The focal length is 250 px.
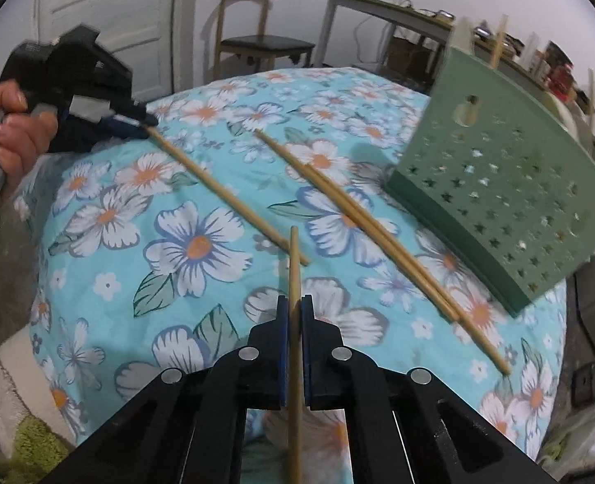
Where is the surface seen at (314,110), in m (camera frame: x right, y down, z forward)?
(0.021, -0.159, 0.279)

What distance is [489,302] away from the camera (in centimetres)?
15.6

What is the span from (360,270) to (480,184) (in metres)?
0.112

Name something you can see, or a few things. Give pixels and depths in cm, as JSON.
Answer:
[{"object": "floral-cloth table", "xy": [193, 285], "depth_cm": 12.8}, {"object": "green perforated utensil holder", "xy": [509, 186], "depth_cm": 12.8}]

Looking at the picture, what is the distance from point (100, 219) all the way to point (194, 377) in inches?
5.67

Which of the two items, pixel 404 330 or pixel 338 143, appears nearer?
pixel 404 330

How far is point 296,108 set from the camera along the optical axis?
0.903ft

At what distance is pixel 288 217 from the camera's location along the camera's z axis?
0.169m

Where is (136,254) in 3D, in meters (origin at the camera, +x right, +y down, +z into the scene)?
(-0.097, 0.007, 0.130)

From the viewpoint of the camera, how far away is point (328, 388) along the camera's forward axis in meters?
0.062

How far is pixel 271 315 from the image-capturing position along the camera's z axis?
0.129 m

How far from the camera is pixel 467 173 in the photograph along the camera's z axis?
0.151m

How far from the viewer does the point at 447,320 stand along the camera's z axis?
5.58 inches

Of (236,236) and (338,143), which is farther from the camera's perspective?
(338,143)

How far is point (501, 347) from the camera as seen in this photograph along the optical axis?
132 millimetres

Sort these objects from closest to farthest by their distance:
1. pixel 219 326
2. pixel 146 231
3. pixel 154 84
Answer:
pixel 219 326
pixel 146 231
pixel 154 84

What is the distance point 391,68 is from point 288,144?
1520 millimetres

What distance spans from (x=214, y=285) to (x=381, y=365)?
0.100 m
